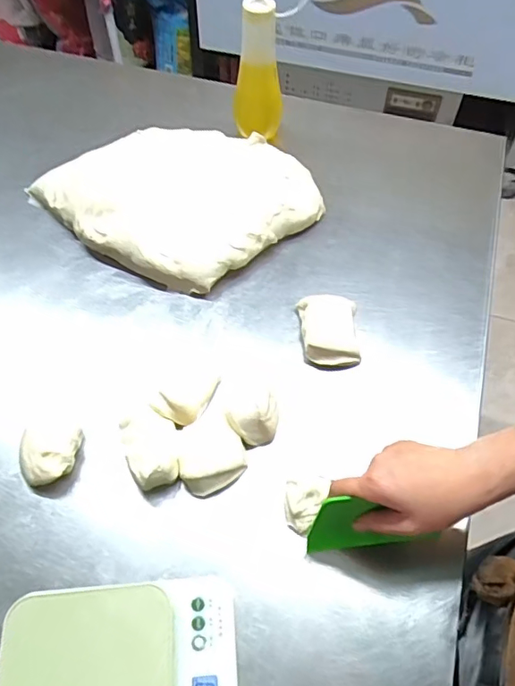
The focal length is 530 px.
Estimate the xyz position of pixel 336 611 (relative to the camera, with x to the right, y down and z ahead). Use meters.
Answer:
(0.072, 0.245, 0.479)

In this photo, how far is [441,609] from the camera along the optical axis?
0.474 m

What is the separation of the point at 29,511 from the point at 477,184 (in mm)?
765

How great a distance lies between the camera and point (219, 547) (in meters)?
0.507

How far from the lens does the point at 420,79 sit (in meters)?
1.891

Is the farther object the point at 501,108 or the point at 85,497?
the point at 501,108

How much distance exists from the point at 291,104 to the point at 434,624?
807 millimetres

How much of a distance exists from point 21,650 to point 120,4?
101.58 inches

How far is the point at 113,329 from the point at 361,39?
1732 mm

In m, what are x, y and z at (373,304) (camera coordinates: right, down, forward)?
(0.149, -0.050, 0.678)

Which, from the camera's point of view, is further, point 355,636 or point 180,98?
point 180,98

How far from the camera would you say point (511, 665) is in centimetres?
34.1

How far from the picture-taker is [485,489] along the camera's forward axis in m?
0.407

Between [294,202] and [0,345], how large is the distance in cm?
43.2

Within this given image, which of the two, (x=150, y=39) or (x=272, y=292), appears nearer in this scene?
(x=272, y=292)

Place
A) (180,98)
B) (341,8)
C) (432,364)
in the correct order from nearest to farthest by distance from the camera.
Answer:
1. (432,364)
2. (180,98)
3. (341,8)

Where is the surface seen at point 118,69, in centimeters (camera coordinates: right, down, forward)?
(-27.9, -54.9, 105.4)

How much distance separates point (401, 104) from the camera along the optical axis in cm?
206.0

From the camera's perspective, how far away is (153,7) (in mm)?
2278

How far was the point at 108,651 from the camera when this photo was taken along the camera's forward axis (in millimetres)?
439

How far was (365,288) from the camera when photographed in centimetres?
69.0

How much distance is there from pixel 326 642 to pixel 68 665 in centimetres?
21.8

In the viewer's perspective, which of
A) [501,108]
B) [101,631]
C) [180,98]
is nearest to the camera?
[101,631]
